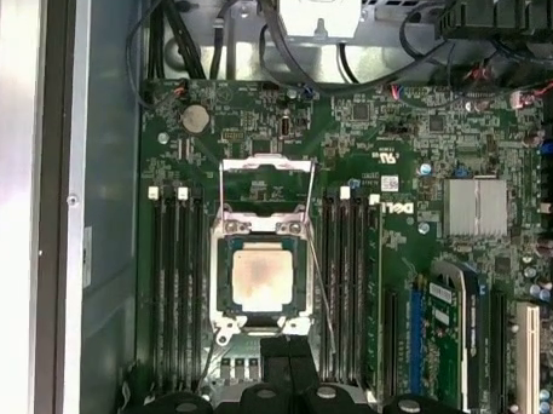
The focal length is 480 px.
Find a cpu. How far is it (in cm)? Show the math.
Location: (264, 276)
Edges: (262, 243), (262, 311)
Apparent span = 311 - 243 = 68 px
Actual span ≈ 4.8 cm
Depth = focal length × actual span / apparent span = 480 × 4.8 / 68 = 33.9 cm
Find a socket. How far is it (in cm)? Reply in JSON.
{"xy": [223, 235], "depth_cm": 35.1}
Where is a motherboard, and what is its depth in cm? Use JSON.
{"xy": [442, 139], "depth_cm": 36.2}
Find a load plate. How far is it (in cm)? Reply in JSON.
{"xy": [264, 182], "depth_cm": 35.5}
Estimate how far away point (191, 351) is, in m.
0.35
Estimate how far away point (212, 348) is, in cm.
34.4
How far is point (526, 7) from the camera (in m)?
0.29
